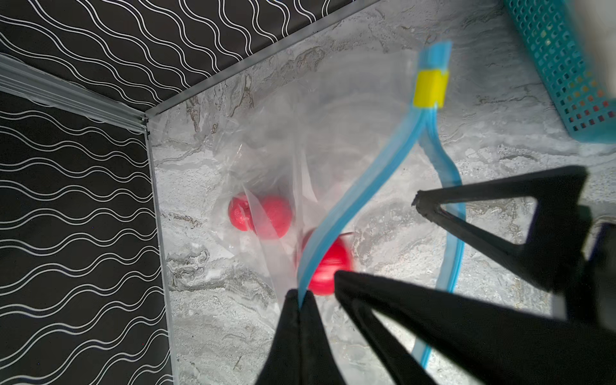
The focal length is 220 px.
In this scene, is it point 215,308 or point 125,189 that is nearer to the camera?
point 215,308

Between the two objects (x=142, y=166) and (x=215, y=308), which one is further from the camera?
(x=142, y=166)

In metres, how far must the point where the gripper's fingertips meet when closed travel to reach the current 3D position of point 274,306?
0.306

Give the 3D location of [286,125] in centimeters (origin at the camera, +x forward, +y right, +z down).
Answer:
(38.5, -3.0, -9.2)

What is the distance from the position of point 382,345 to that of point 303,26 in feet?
1.571

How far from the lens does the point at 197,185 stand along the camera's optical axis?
0.431 meters

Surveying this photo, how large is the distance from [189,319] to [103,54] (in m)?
0.470

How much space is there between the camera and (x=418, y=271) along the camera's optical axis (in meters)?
0.302

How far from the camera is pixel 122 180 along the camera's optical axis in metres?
0.470

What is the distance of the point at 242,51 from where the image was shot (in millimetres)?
441

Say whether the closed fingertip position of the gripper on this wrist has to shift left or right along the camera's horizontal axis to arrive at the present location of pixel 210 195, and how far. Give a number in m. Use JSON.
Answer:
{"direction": "left", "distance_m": 0.178}

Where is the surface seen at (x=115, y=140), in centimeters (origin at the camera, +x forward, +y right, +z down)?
(48.2, -41.9, -8.2)

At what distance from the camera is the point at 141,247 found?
0.467m

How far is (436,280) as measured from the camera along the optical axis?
294mm

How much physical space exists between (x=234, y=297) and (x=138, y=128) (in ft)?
1.437

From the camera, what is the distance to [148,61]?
1.337ft

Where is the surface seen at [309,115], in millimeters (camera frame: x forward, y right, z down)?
(374, 12, -104)

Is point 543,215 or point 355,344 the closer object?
point 543,215

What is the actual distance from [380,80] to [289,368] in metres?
0.369

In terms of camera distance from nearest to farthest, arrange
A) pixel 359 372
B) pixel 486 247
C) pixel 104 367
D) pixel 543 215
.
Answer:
pixel 543 215
pixel 486 247
pixel 359 372
pixel 104 367

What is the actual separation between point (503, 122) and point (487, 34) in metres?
0.122

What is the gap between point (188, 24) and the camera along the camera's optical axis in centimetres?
36.6

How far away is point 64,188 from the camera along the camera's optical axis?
1.237 feet

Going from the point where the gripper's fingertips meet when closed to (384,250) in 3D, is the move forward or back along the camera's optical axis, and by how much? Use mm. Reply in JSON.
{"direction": "forward", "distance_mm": 224}

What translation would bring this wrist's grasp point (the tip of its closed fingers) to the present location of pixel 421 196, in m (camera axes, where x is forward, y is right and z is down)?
(0.065, 0.088, -0.040)

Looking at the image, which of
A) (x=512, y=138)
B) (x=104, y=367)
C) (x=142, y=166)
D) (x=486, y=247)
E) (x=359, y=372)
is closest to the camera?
(x=486, y=247)

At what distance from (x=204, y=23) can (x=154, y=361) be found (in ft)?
1.986
